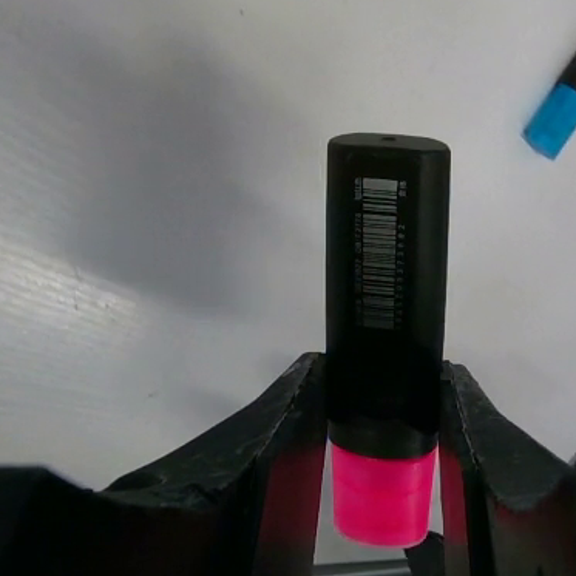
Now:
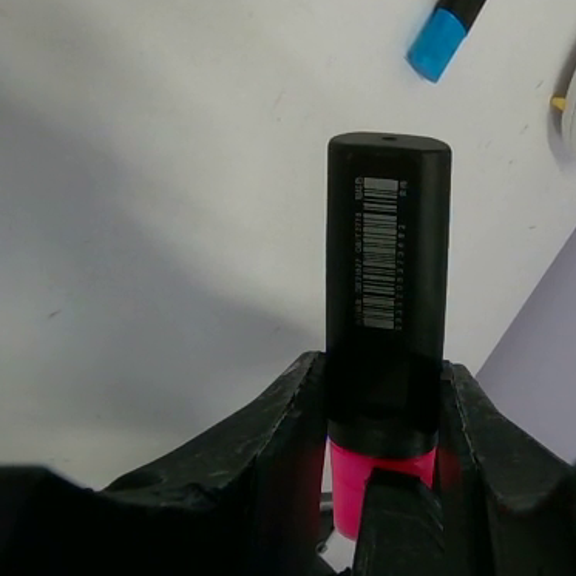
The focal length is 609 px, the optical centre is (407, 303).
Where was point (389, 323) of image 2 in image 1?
moved
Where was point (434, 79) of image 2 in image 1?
[552, 156]
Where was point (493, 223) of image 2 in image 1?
out of view
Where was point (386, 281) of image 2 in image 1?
moved
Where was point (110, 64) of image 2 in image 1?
[216, 164]
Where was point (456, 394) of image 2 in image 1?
on the gripper
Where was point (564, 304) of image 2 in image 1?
out of view
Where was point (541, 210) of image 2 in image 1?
out of view
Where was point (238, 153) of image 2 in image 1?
hidden
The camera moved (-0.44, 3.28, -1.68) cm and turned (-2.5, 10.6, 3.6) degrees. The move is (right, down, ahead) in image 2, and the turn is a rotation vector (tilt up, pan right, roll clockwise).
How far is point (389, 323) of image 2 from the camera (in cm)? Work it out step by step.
In image 1: it moved, so can't triangulate
Estimated depth ~ 12.8 cm
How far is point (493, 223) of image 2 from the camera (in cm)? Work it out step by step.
In image 1: out of view, so can't triangulate
Estimated depth ~ 54.9 cm
